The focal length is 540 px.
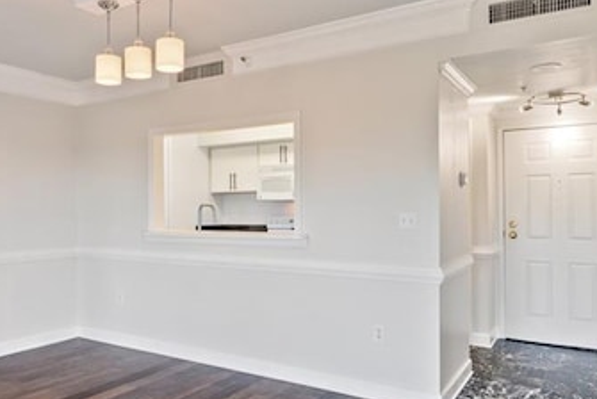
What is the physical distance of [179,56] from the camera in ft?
8.91

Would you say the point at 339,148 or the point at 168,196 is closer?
the point at 339,148

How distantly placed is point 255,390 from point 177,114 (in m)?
2.41

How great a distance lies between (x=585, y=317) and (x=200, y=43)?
425 centimetres

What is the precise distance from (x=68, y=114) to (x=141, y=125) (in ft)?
3.00

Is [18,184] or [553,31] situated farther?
[18,184]

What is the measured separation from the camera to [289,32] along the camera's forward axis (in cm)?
399

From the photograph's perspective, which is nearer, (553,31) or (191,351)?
(553,31)

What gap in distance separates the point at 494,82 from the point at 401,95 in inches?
36.5

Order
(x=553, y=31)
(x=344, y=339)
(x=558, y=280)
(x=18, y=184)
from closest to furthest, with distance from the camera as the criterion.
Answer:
(x=553, y=31), (x=344, y=339), (x=18, y=184), (x=558, y=280)

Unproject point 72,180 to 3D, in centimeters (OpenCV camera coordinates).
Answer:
(-230, -19, 520)

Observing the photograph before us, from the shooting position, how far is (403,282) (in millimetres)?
3784

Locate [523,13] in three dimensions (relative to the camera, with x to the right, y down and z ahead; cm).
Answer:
(129, -109, 341)

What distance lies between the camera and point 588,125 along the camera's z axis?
17.8ft

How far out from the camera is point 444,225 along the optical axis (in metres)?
3.81

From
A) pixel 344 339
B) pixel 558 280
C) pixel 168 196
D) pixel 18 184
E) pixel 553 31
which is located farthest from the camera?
pixel 168 196

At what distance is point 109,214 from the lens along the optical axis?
16.7ft

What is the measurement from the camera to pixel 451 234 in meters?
4.02

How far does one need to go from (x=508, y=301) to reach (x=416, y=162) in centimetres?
264

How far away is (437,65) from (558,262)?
9.24 feet

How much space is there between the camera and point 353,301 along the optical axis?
12.9 ft

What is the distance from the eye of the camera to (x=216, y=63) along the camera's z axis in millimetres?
4460

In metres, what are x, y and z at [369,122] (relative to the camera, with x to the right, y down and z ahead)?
(0.48, -0.54, 3.89)
